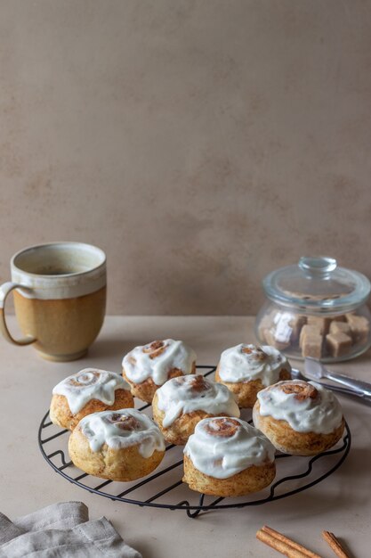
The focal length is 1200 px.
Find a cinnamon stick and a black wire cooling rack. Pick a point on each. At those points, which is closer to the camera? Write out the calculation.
Cinnamon stick: at (279, 545), depth ≈ 99.5 cm
Black wire cooling rack: at (172, 475), depth ≈ 109.5 cm
Compare the depths: 99.5 < 109.5
Closer to the camera: cinnamon stick
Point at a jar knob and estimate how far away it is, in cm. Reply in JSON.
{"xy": [318, 266], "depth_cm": 132.3}
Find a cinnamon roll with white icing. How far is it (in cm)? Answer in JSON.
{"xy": [116, 445], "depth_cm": 104.6}
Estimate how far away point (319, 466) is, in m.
1.106
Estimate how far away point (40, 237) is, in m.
1.403
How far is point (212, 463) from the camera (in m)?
1.031
